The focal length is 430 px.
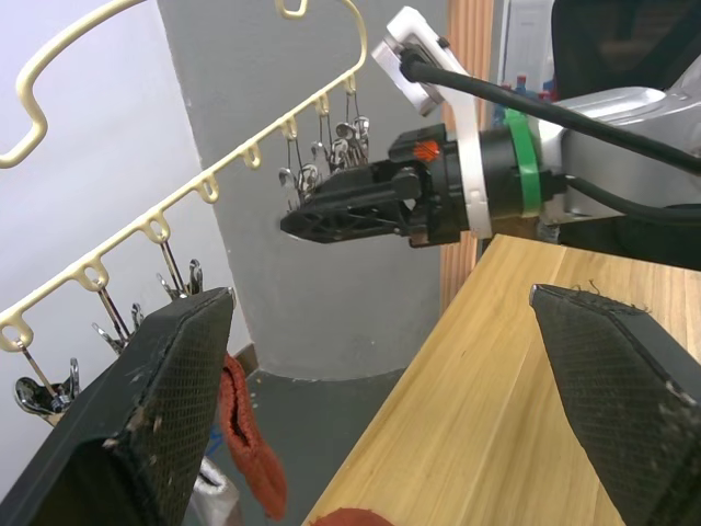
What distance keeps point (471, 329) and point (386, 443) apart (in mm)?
180

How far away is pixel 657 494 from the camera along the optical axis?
6.4cm

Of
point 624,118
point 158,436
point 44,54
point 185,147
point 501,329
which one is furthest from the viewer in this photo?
point 185,147

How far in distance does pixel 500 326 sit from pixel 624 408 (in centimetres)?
45.5

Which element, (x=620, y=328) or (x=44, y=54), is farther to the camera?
(x=44, y=54)

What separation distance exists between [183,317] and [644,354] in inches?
3.04

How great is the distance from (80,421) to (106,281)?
0.117 m

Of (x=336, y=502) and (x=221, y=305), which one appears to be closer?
(x=221, y=305)

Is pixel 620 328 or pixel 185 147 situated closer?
pixel 620 328

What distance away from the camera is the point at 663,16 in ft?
3.137

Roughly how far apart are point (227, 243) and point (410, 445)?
2.584 ft

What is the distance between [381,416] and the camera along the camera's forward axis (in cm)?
41.5

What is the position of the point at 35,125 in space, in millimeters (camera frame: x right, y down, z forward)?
(-106, -45, 144)

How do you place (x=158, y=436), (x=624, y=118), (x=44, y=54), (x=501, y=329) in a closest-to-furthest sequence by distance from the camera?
1. (x=158, y=436)
2. (x=44, y=54)
3. (x=624, y=118)
4. (x=501, y=329)

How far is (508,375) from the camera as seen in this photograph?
43.9 centimetres

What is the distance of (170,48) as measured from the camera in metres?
0.872

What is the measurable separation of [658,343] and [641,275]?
0.558 m

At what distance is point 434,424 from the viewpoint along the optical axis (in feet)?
1.320

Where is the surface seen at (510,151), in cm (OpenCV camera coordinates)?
(8.1, -5.3, 21.3)

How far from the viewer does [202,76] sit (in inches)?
34.46

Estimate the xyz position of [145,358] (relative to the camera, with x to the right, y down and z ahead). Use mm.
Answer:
(-32, 16, 67)

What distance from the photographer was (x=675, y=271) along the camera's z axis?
52.2cm

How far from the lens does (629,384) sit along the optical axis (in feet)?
0.227
